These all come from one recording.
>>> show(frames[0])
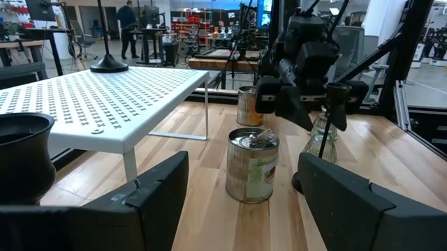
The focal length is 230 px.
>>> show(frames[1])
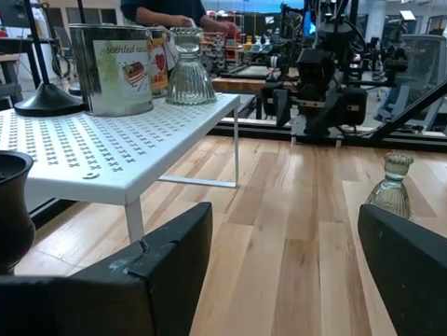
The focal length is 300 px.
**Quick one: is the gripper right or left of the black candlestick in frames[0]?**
right

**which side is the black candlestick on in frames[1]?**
left

